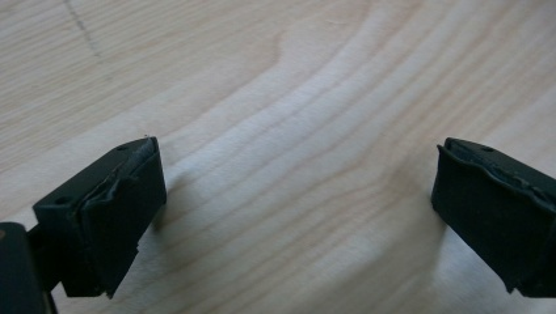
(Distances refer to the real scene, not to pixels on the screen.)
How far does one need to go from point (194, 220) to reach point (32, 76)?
0.092 meters

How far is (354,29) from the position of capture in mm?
126

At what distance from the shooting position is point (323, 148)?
103 millimetres

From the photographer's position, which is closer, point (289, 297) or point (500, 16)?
point (289, 297)

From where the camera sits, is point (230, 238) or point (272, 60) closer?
point (230, 238)

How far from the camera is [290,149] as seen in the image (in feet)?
0.336

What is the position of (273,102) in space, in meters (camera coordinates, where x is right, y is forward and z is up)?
(-0.002, 0.110, 0.021)

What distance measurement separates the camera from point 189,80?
0.114 meters

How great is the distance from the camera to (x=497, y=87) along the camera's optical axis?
0.376 ft

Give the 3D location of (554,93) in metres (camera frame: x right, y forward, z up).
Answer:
(0.111, 0.114, 0.026)

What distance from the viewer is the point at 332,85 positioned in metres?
0.114

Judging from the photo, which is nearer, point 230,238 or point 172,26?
point 230,238

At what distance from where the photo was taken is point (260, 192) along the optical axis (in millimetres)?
96

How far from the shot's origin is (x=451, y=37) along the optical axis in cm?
12.5

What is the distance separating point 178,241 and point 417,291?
2.93 inches

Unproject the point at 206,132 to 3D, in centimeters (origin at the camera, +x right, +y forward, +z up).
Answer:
(-2.6, 10.4, 0.9)

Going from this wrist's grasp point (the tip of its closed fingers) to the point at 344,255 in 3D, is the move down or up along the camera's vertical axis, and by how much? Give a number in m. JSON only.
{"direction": "down", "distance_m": 0.029}

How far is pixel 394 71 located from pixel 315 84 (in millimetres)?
34

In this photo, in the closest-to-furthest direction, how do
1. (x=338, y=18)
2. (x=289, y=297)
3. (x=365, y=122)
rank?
(x=289, y=297) → (x=365, y=122) → (x=338, y=18)

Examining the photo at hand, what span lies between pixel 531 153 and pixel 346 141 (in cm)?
6.8

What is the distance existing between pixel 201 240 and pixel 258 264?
20mm

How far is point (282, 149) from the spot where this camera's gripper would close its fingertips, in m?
0.013

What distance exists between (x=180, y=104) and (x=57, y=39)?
66mm

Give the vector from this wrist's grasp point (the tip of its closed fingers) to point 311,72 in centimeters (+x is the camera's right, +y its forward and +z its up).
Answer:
(0.4, 0.5, 3.7)

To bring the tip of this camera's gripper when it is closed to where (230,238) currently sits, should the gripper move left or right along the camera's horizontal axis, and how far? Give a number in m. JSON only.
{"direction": "left", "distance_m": 0.025}

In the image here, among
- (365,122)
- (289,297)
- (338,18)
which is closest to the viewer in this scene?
(289,297)

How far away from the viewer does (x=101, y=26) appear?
0.408ft
